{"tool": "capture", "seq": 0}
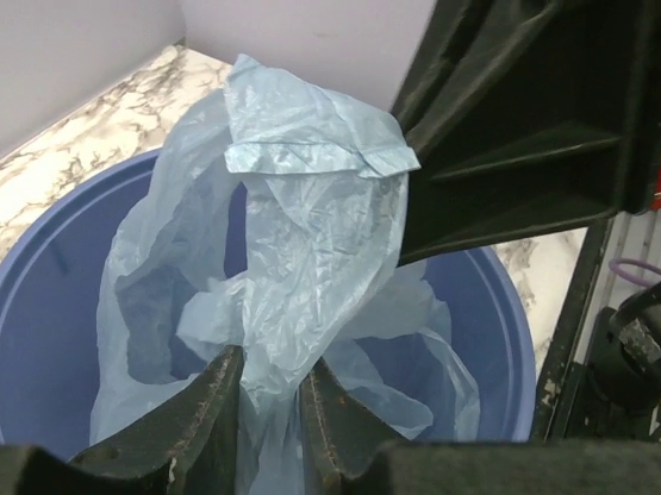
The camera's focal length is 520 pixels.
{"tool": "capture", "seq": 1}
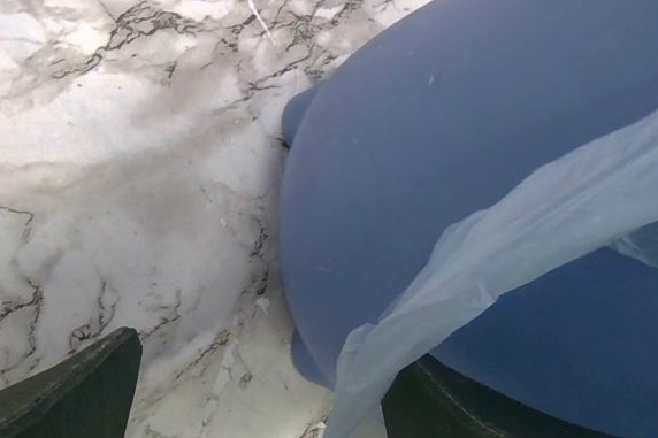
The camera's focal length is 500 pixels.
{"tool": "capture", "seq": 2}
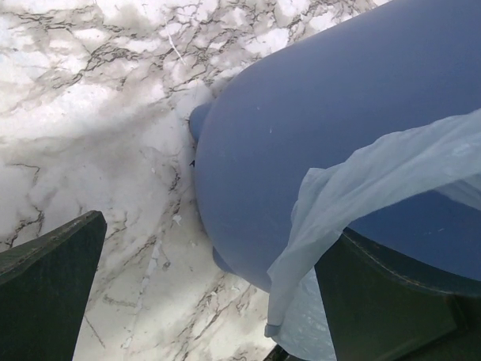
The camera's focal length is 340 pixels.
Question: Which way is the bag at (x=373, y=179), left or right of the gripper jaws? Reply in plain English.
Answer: I'd say right.

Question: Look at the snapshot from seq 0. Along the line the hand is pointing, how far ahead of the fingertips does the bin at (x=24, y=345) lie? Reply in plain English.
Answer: Looks like 5.5 cm.

